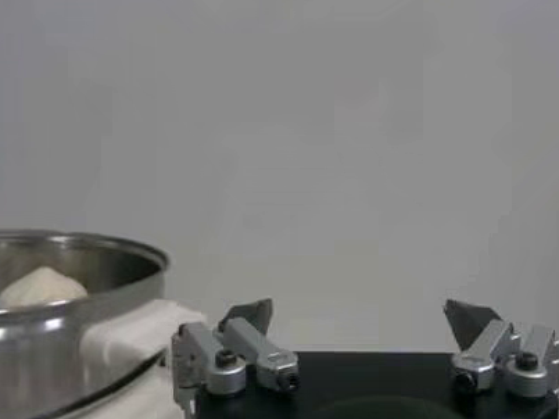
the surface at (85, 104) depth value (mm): 730
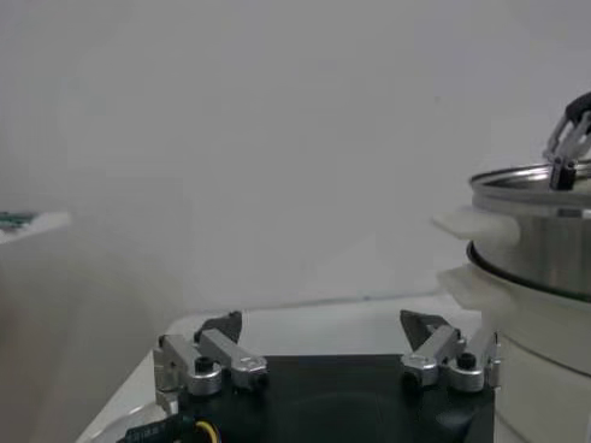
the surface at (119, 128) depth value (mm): 660
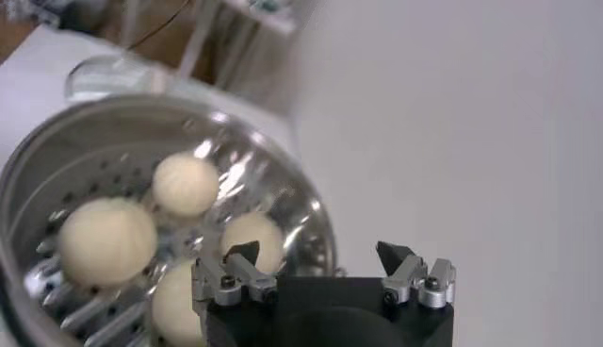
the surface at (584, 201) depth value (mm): 315
